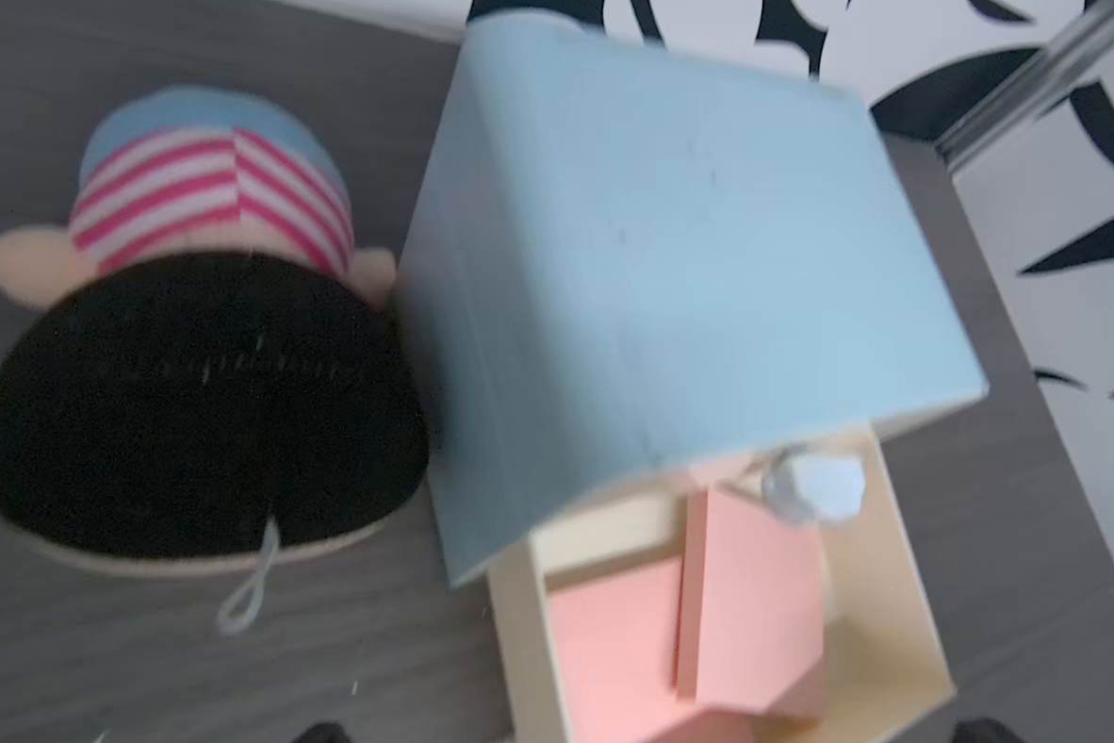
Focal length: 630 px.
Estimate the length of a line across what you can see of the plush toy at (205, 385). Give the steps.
Physical size ≈ 14.7 cm
Endpoints: (38, 227), (363, 534)
Size in the image = √((363 - 38)² + (534 - 227)²) = 447 px
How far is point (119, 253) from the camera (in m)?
0.207
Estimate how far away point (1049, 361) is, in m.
0.656
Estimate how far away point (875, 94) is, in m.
0.613
